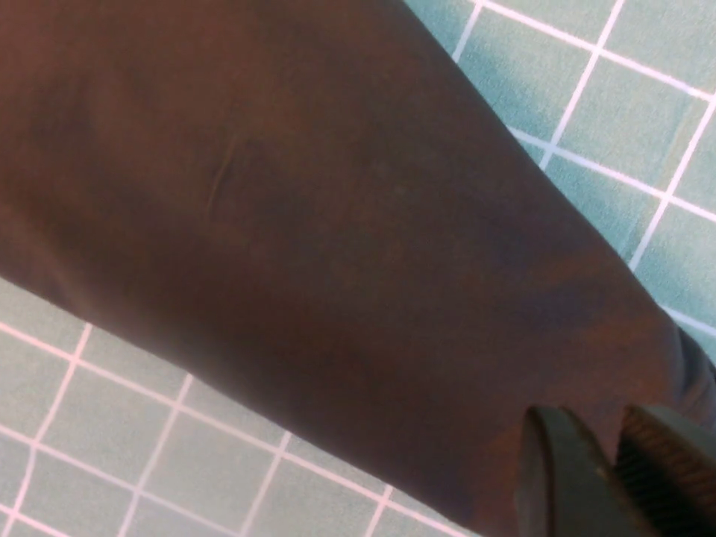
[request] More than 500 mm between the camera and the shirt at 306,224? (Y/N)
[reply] N
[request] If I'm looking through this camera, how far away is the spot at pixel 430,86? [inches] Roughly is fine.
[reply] 10 in
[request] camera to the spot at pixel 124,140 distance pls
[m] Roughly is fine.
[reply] 0.26 m
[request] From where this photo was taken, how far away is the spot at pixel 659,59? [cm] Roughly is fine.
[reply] 26 cm
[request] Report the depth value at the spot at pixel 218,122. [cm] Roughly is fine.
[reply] 26 cm
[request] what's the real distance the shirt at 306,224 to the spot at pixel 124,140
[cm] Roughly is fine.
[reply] 8 cm
